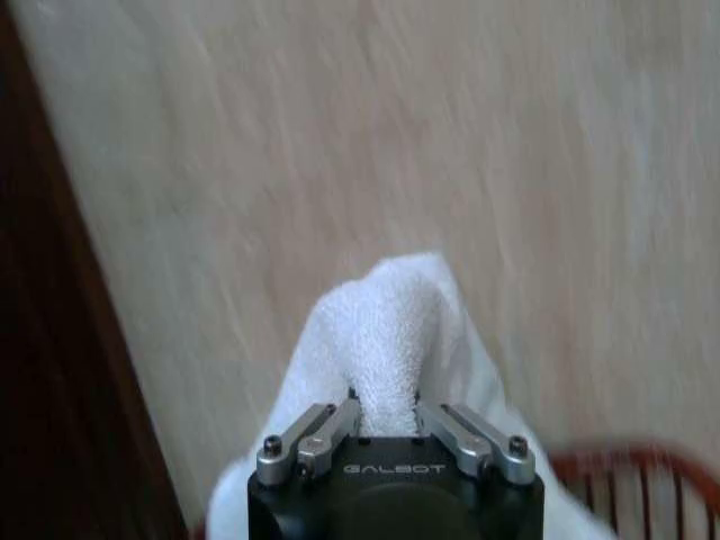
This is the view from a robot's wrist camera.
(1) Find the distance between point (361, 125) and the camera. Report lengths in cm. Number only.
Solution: 26.1
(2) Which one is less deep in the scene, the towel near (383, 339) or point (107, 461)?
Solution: towel near (383, 339)
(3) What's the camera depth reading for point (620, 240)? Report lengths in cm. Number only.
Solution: 25.9
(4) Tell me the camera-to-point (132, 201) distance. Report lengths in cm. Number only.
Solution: 29.0
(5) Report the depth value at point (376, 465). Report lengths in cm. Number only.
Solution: 13.4
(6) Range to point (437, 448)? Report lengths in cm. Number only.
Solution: 14.5
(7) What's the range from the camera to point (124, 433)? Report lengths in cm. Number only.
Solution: 31.2
